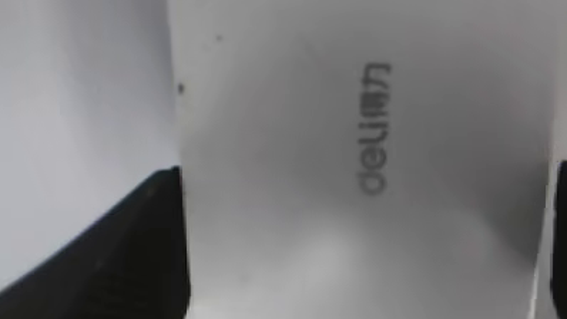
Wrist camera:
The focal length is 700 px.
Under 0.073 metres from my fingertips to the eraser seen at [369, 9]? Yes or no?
Yes.

